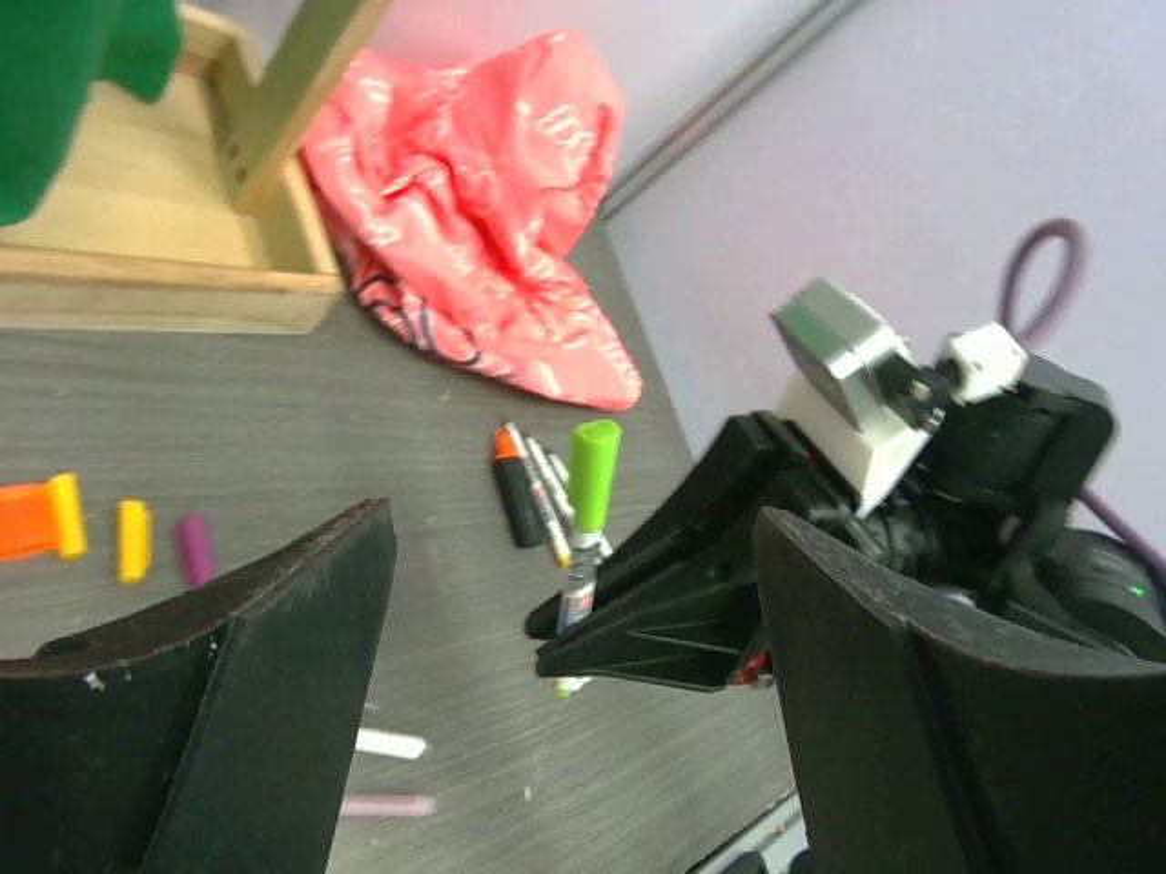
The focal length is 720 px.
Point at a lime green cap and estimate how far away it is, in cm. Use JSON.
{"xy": [596, 437], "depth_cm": 21.7}
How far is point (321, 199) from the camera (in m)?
0.51
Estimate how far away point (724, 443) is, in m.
0.28
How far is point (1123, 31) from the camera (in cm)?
59.9
